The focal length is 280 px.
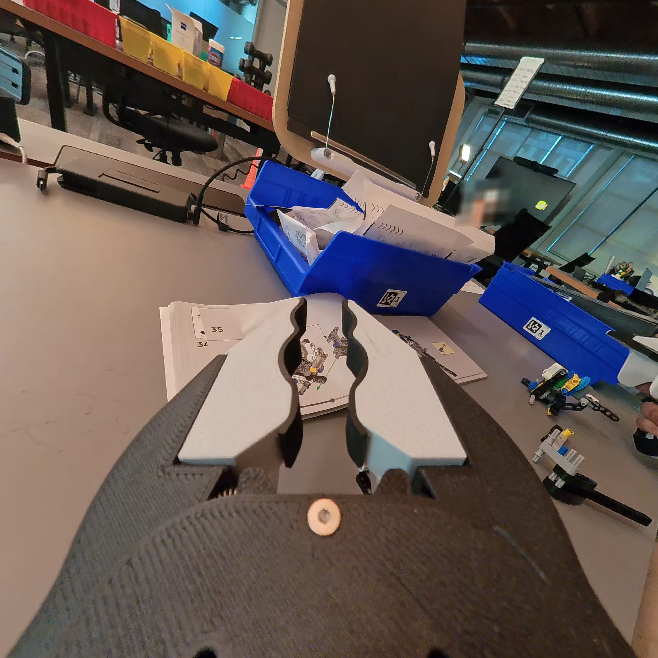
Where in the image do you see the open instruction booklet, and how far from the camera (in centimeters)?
[220, 327], 23.7 centimeters

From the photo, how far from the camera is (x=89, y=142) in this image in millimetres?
439

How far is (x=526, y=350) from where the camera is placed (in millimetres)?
533

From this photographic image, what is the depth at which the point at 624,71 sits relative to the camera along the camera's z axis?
3502 millimetres

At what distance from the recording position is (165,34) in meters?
1.876

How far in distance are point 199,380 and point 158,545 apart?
45 millimetres

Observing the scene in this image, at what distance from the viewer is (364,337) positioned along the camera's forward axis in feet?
0.342

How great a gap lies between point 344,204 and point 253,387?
0.282 meters

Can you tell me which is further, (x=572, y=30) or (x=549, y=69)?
(x=549, y=69)

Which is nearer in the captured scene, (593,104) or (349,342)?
(349,342)

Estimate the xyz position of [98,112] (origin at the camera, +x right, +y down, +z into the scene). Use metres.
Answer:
(-2.477, -2.329, 2.971)

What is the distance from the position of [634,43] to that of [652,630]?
5.916 metres

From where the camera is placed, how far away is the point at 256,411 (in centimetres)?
7.5

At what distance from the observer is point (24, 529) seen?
0.110 m

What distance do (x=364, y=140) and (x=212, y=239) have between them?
0.273 meters

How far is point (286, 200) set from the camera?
16.44 inches

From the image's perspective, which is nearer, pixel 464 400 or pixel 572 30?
pixel 464 400

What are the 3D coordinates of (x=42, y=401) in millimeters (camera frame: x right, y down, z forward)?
(-151, 38, 146)
